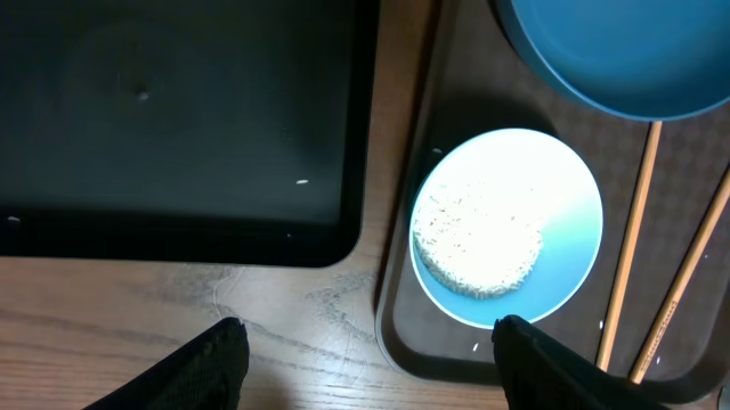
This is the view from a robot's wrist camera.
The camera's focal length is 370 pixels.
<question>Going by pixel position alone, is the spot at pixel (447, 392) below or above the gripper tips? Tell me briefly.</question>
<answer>In the picture, the spot at pixel (447, 392) is below the gripper tips.</answer>
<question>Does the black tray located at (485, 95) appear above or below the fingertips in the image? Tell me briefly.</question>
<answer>In the image, the black tray located at (485, 95) is above the fingertips.</answer>
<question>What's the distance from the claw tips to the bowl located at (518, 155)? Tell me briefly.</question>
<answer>Distance is 0.176 meters.</answer>
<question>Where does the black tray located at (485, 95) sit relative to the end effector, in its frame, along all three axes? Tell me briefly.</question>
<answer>The move is 0.080 meters right, 0.030 meters up and 0.186 meters forward.</answer>
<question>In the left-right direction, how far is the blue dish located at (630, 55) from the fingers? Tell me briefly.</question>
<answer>Just about 0.184 meters right.</answer>
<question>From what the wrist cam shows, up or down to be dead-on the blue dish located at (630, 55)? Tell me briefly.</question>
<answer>Up from the camera's view.</answer>
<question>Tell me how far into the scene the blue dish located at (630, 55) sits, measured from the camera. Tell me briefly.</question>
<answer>About 0.257 meters.</answer>
